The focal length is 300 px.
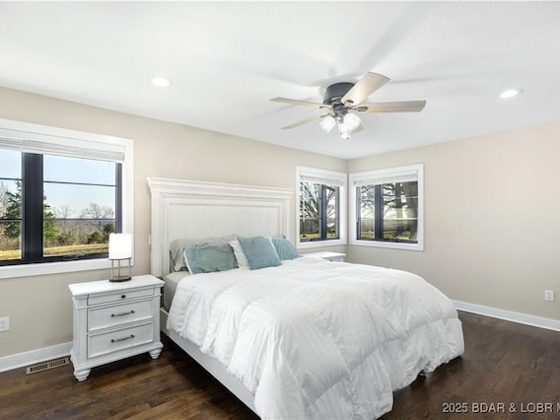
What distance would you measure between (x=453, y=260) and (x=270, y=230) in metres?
2.65

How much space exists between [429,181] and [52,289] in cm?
491

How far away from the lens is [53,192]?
2781 mm

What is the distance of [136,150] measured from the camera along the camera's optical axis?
3.21 meters

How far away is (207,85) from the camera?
8.27ft

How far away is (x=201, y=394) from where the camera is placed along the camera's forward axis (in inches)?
85.8

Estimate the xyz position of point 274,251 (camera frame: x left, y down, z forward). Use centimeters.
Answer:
(7, 48, 343)

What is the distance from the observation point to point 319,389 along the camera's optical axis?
1665 millimetres

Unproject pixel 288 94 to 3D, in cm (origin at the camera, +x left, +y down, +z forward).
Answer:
(-7, -104, 269)

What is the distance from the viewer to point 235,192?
13.0 ft

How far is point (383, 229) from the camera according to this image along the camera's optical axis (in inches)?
209

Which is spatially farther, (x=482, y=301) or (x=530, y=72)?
(x=482, y=301)

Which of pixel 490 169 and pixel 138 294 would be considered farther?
pixel 490 169

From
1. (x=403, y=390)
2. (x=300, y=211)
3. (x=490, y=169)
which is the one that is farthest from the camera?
(x=300, y=211)

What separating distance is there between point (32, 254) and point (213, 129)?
2323 mm

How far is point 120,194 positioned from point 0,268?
118cm

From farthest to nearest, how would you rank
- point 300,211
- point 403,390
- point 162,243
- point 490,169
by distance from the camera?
1. point 300,211
2. point 490,169
3. point 162,243
4. point 403,390

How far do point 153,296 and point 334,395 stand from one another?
1.80 metres

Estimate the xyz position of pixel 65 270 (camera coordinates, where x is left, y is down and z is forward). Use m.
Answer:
(2.03, 0.57, 2.74)

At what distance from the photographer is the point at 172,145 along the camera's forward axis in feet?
11.4

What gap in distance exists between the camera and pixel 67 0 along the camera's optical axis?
4.94 feet

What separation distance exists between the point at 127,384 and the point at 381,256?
13.6 ft

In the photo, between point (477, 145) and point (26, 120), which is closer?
point (26, 120)
